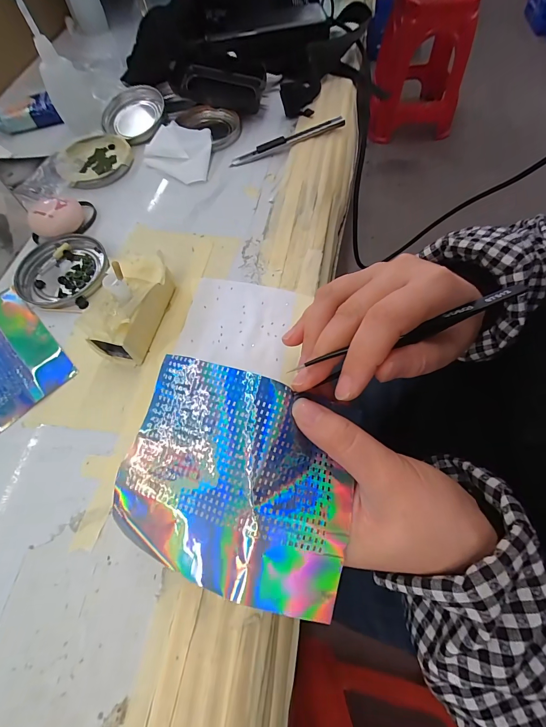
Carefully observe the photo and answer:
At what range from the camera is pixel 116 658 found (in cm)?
16.8

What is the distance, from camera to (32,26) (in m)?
0.31

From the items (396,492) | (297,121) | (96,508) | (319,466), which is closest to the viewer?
(396,492)

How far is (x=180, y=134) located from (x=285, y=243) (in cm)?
20.1

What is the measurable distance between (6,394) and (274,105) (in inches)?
16.73

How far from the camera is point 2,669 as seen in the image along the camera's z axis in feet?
0.56

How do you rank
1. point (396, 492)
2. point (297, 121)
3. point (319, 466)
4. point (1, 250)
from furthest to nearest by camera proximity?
1. point (297, 121)
2. point (1, 250)
3. point (319, 466)
4. point (396, 492)

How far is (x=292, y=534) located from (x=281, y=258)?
0.719ft

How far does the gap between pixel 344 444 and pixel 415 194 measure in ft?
5.98

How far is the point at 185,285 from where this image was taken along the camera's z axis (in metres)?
0.28

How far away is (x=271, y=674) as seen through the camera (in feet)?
0.53

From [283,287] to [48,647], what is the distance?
0.897ft

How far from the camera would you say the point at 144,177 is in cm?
34.6

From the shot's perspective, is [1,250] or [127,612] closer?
[127,612]

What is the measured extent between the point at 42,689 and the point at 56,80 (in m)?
0.53

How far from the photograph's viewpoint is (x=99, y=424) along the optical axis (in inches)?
8.88

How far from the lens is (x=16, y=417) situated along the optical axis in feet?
0.76

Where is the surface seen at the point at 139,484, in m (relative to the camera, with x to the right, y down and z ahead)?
(-0.071, 0.064, 0.166)

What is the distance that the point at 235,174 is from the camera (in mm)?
337

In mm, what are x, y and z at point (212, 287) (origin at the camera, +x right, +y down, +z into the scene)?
(-52, -66, 271)

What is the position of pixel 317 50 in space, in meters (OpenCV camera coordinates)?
(0.053, -0.371, 0.372)

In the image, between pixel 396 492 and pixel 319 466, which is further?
pixel 319 466
